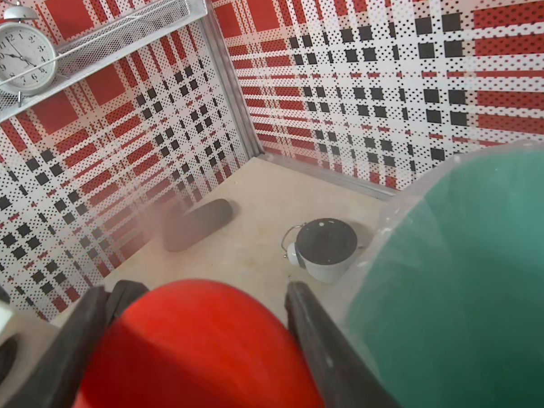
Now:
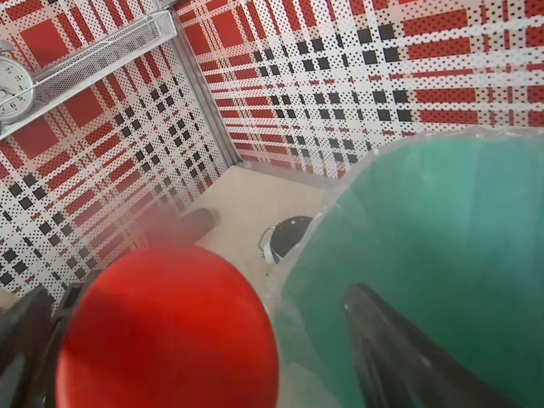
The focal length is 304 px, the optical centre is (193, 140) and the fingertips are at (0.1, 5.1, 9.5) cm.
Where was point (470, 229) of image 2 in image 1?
out of view
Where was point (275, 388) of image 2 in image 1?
out of view
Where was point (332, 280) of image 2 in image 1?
[399, 309]
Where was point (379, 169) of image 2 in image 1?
[459, 181]
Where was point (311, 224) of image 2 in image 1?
[376, 240]
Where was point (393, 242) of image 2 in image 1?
[466, 267]
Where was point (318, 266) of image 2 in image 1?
[388, 290]
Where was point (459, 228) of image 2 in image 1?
out of view
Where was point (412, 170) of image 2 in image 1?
[498, 184]
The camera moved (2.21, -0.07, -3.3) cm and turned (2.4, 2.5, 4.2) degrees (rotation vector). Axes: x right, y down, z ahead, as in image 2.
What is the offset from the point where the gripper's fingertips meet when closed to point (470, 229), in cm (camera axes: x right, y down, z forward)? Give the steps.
Same point in image 1: out of view, so can't triangulate
Depth ≈ 24.3 cm
Right of the camera ≈ 22.2 cm
Down from the camera ≈ 6.6 cm
Offset = (right, down, depth) - fingertips = (22.2, 6.6, 24.3) - (0.1, 5.1, 9.5) = (22.1, 1.5, 14.8) cm
Between the fingers? no
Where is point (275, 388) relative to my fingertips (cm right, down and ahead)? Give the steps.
Same point in image 1: out of view, so can't triangulate
Depth ≈ 9.4 cm
Right of the camera ≈ 2.5 cm
Down from the camera ≈ 7.1 cm
Offset = (right, down, depth) - fingertips = (2.5, 7.1, 9.4) - (0.1, 5.1, 9.5) = (2.4, 2.0, -0.1) cm
Between the fingers? maybe
